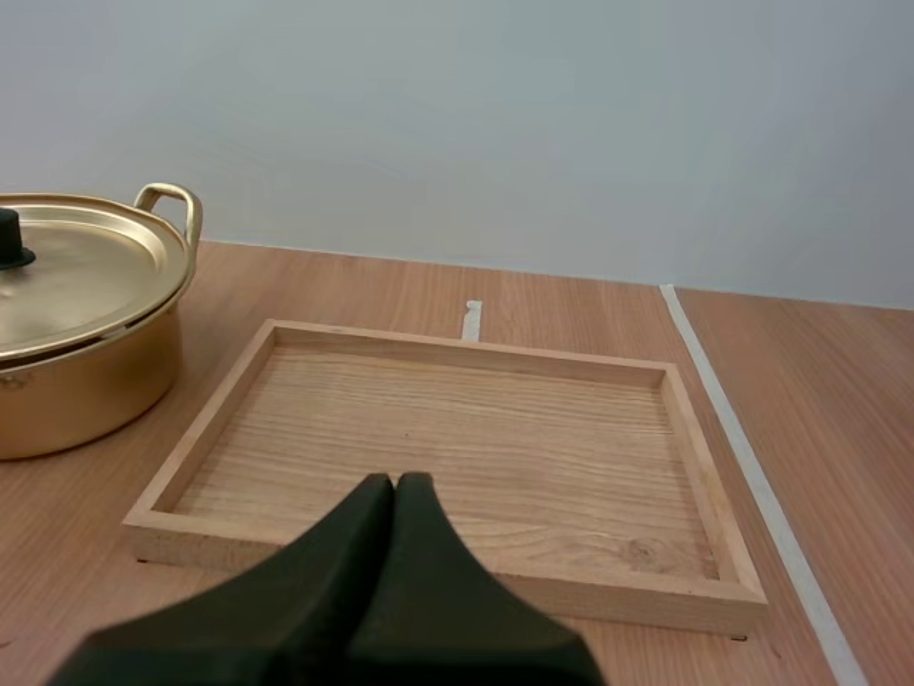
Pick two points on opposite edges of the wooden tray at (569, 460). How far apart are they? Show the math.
Actual span ≈ 25.9 cm
Edges: (181, 440), (727, 502)
Span in pixels = √((727 - 181)² + (502 - 440)²) = 550 px
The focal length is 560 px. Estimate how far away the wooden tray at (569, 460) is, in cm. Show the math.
Depth = focal length · actual span / span in pixels = 560 · 25.9 / 550 = 26.4 cm
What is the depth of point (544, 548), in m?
0.24
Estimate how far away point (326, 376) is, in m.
0.33
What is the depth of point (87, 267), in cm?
28.7
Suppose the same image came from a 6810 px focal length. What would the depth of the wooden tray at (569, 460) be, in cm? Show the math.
Depth = focal length · actual span / span in pixels = 6810 · 25.9 / 550 = 320.7 cm
